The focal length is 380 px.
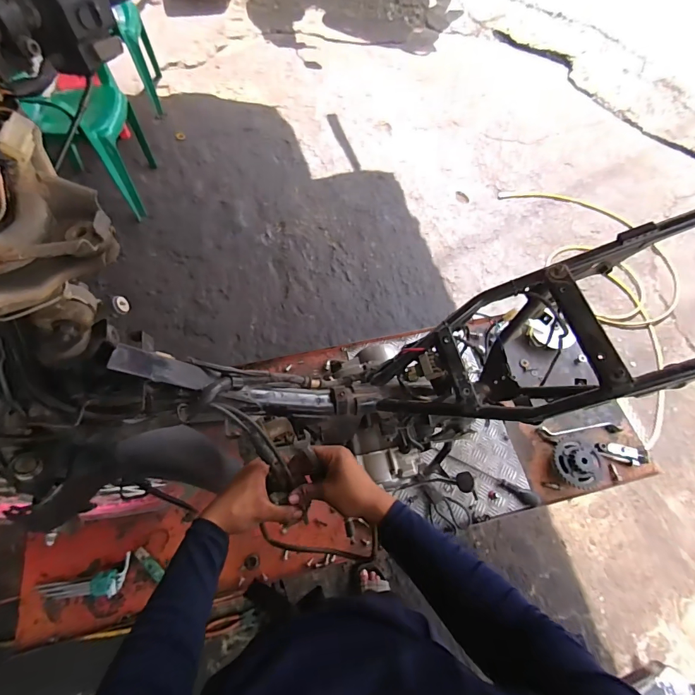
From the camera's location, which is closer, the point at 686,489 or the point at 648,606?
the point at 648,606

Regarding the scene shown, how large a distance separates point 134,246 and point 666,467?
2.577 metres

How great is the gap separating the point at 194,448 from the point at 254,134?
2291mm

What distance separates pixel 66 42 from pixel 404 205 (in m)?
2.019

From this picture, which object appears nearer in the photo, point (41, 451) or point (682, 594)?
point (41, 451)

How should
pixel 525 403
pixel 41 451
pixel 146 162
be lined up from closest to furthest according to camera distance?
1. pixel 41 451
2. pixel 525 403
3. pixel 146 162

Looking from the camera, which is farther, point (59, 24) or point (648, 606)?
point (648, 606)

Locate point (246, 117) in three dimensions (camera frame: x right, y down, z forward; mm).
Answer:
(-654, -1491, 2489)

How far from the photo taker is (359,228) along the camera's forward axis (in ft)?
6.769

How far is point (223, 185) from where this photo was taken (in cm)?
214.2

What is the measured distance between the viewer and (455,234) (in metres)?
2.057

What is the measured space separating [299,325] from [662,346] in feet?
5.621

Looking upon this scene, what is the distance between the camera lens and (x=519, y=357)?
4.076 feet

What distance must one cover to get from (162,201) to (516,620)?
7.419 feet

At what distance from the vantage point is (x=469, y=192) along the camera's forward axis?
2271 millimetres

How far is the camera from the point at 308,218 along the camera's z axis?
2074 mm

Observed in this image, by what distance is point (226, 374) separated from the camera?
0.521 meters

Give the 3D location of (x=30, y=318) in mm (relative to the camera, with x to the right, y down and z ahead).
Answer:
(-252, -23, 305)

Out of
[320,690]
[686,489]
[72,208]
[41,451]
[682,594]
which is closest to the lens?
[72,208]

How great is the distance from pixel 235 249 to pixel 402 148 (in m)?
1.254

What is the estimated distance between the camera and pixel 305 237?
2.020 m

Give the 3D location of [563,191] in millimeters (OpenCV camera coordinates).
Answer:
(1292, -930, 2290)

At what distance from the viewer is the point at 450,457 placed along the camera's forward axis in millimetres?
1109
